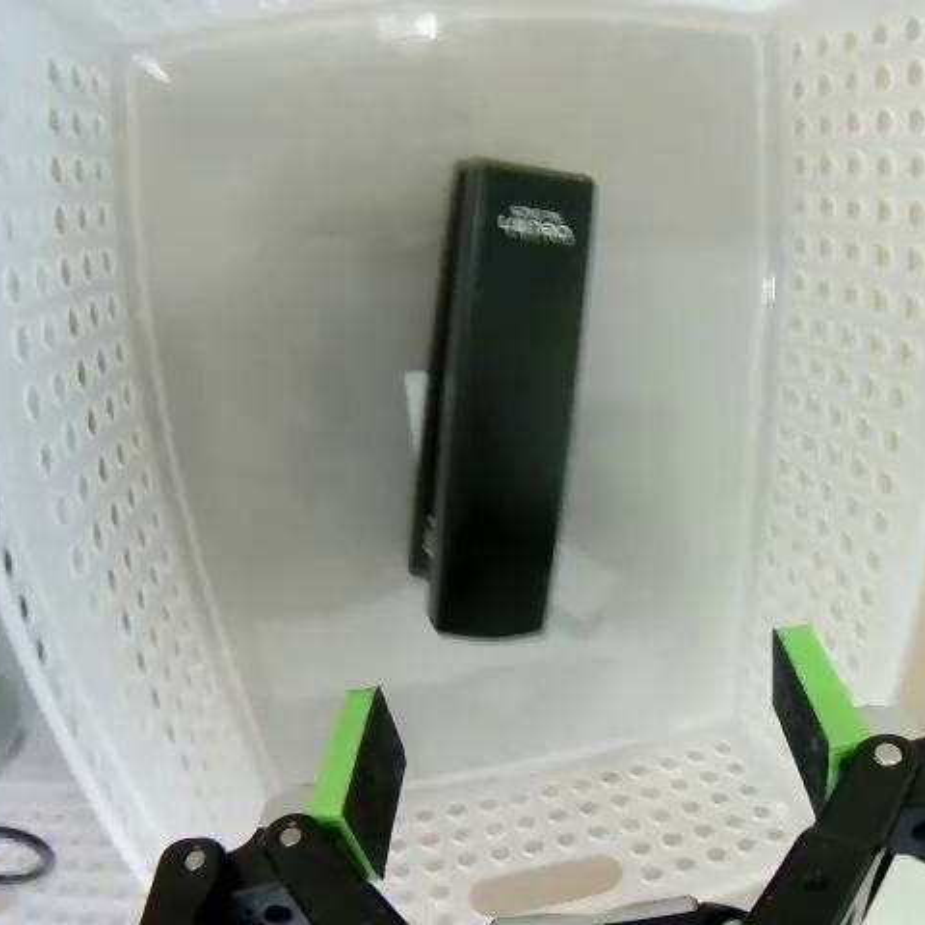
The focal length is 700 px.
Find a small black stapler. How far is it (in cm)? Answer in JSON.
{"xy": [503, 396], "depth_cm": 15.2}
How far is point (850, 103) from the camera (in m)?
0.157
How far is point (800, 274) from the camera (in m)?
0.196
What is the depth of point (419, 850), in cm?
22.1
